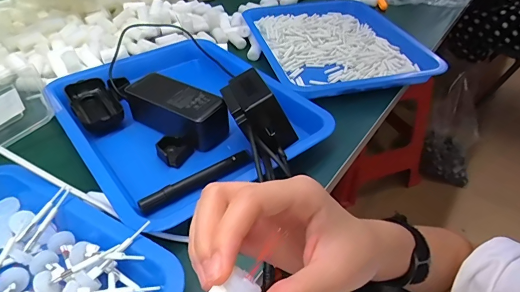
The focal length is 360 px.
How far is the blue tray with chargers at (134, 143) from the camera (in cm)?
46.0
